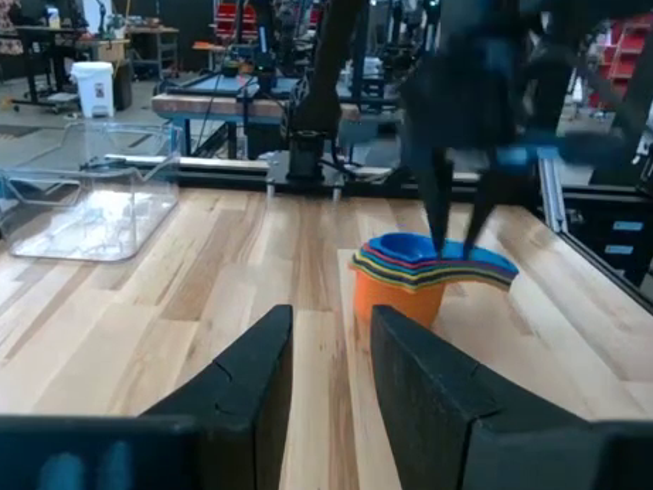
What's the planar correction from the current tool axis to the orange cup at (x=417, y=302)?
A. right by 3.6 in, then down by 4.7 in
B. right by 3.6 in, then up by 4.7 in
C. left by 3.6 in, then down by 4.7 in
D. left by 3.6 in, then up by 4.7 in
A

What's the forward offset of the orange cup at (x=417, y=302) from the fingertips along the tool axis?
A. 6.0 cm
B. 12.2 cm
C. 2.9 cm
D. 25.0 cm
D

